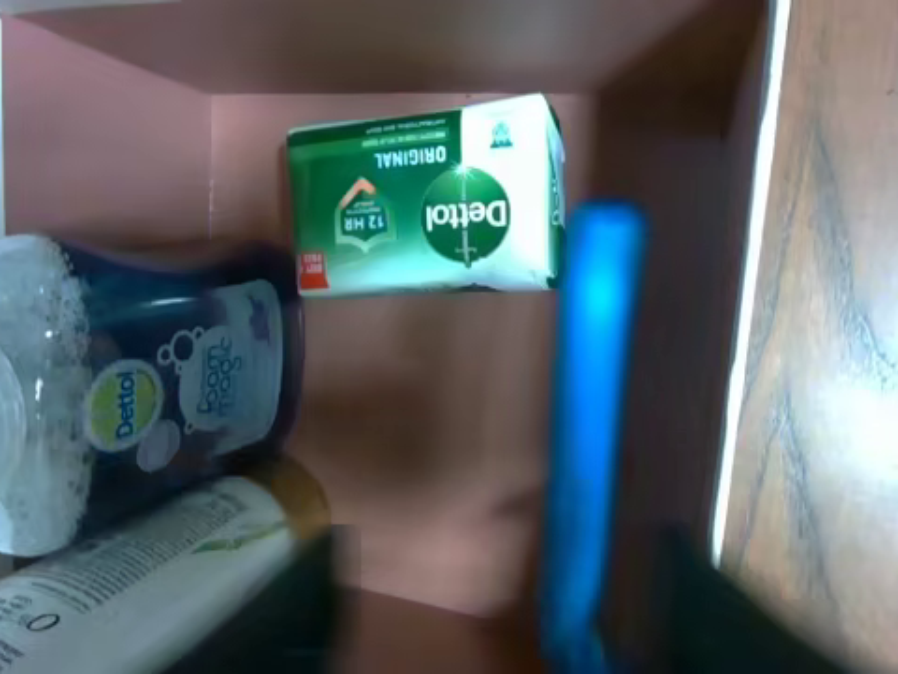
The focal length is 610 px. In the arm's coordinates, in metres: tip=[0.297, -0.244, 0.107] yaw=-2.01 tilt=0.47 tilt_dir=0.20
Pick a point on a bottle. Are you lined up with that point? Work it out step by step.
Bottle: at (92, 367)
Going straight down, the gripper lands at: (582, 412)
Error right in the picture ~ -0.105 m
Error up in the picture ~ 0.020 m
Picture right, in the arm's axes = (cos(yaw), sin(yaw)) = (cos(-2.01), sin(-2.01)) = (-0.425, -0.905)
Picture up, in the arm's axes = (-sin(yaw), cos(yaw)) = (0.905, -0.425)
Move = error right * picture right + error up * picture up = -0.105 * (-0.425, -0.905) + 0.020 * (0.905, -0.425) = (0.063, 0.087) m
Target = tip + move = (0.297, -0.244) + (0.063, 0.087) = (0.360, -0.157) m
Length of the move = sqrt(0.063**2 + 0.087**2) = 0.107 m
Lined up (within 0.02 m)? 0.107 >= 0.02, so no
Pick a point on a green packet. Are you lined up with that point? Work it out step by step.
Green packet: at (425, 190)
Going straight down, the gripper lands at: (582, 412)
Error right in the picture ~ -0.044 m
Error up in the picture ~ 0.071 m
Picture right, in the arm's axes = (cos(yaw), sin(yaw)) = (cos(-2.01), sin(-2.01)) = (-0.425, -0.905)
Picture up, in the arm's axes = (-sin(yaw), cos(yaw)) = (0.905, -0.425)
Move = error right * picture right + error up * picture up = -0.044 * (-0.425, -0.905) + 0.071 * (0.905, -0.425) = (0.083, 0.010) m
Target = tip + move = (0.297, -0.244) + (0.083, 0.010) = (0.380, -0.234) m
Length of the move = sqrt(0.083**2 + 0.010**2) = 0.084 m
Lined up (within 0.02 m)? 0.084 >= 0.02, so no
